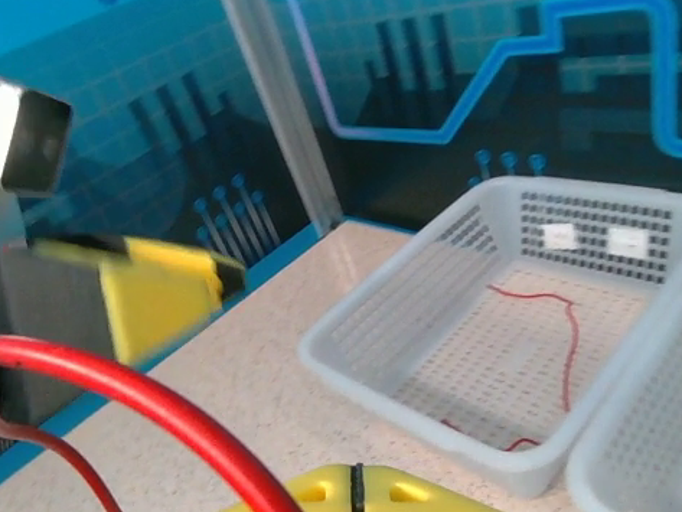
Q: Give me the range from the camera to the spot at (542, 485). Answer in a sentence.
A: It's roughly 41.7cm from the lens.
Q: How far off is the spot at (604, 38) from whoever took this picture? Tell me briefly.
A: Looks like 51.4cm.
Q: whats closer to the camera the spot at (231, 310) or the spot at (364, 312)
Answer in a sentence.
A: That would be the spot at (364, 312).
Q: Give me the depth of the spot at (280, 421). Answer in a sentence.
A: The spot at (280, 421) sits about 59.8cm away.
Q: Less than 90cm between the lens and the spot at (379, 283)? Yes or no?
A: yes
Q: Work out how far the spot at (604, 38) is from the spot at (231, 310). Tell me briefly.
A: Straight line: 57.5cm.
